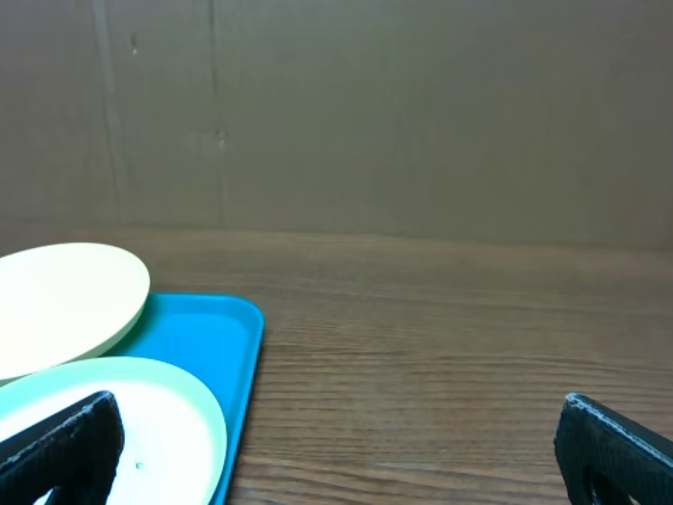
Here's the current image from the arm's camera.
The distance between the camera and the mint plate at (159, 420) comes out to 12.6 in.
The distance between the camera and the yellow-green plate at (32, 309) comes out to 17.0 in.
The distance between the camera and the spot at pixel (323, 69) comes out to 21.5 in.
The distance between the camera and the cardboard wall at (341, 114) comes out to 22.4 in.
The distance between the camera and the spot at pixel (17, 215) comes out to 25.6 in.
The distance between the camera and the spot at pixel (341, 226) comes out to 24.9 in.
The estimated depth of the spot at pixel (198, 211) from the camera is 24.9 in.
